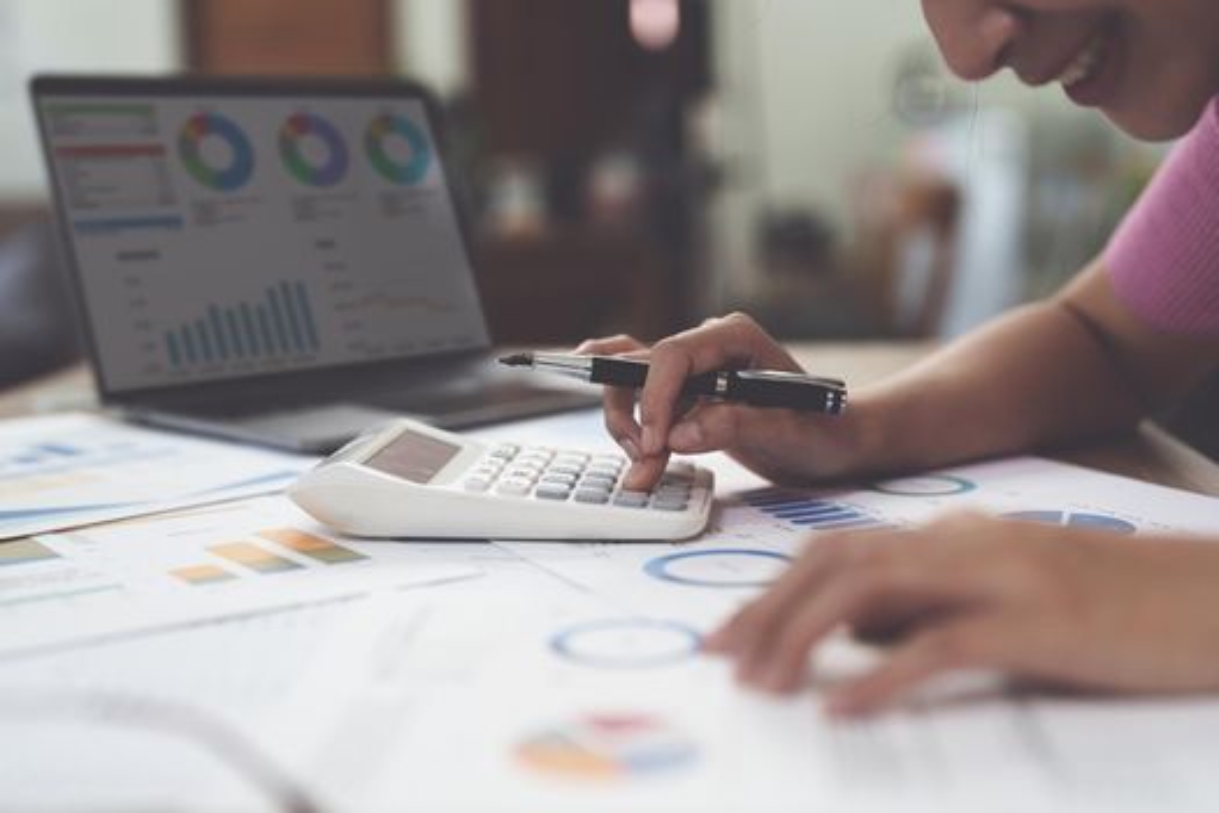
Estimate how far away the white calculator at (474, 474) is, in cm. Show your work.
Edge pixels: (290, 487), (714, 495)
Real size ~ 20.2 cm
Size in the image = sqrt((714 - 290)**2 + (495 - 487)**2) = 424 px
Focal length ~ 1370 px
Depth = focal length * real size / size in the image = 1370 * 20.2 / 424 = 65.3 cm
